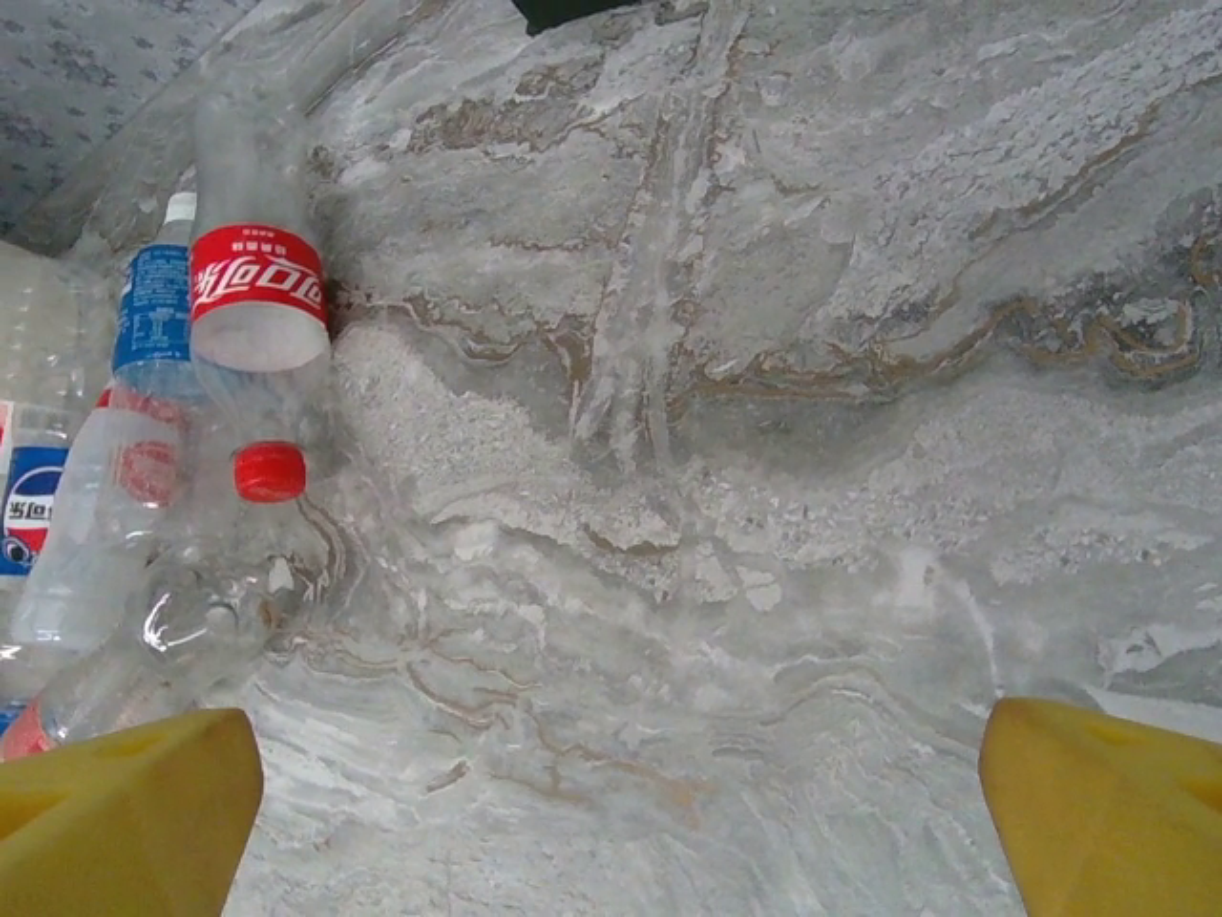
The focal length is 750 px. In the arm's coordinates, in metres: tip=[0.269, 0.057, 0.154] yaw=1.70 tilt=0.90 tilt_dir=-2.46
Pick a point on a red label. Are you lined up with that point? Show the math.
Red label: pixel (243, 262)
Where the gripper would land if it went straight down: (899, 704)
Error right in the picture ≈ -0.258 m
Error up in the picture ≈ 0.198 m
Picture right, in the arm's axes = (cos(yaw), sin(yaw)) = (cos(1.70), sin(1.70)) = (-0.129, 0.992)
Picture up, in the arm's axes = (-sin(yaw), cos(yaw)) = (-0.992, -0.129)
Move = error right * picture right + error up * picture up = -0.258 * (-0.129, 0.992) + 0.198 * (-0.992, -0.129) = (-0.163, -0.281) m
Target = tip + move = (0.269, 0.057) + (-0.163, -0.281) = (0.106, -0.224) m
Distance to move = sqrt((-0.163)^2 + (-0.281)^2) = 0.325 m
Lined up (within 0.02 m)? 0.325 >= 0.02, so no
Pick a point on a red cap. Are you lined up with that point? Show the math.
Red cap: pixel (270, 469)
Where the gripper would land if it went straight down: (899, 704)
Error right in the picture ≈ -0.246 m
Error up in the picture ≈ 0.100 m
Picture right, in the arm's axes = (cos(yaw), sin(yaw)) = (cos(1.70), sin(1.70)) = (-0.129, 0.992)
Picture up, in the arm's axes = (-sin(yaw), cos(yaw)) = (-0.992, -0.129)
Move = error right * picture right + error up * picture up = -0.246 * (-0.129, 0.992) + 0.100 * (-0.992, -0.129) = (-0.067, -0.257) m
Target = tip + move = (0.269, 0.057) + (-0.067, -0.257) = (0.202, -0.200) m
Distance to move = sqrt((-0.067)^2 + (-0.257)^2) = 0.266 m
Lined up (within 0.02 m)? 0.266 >= 0.02, so no
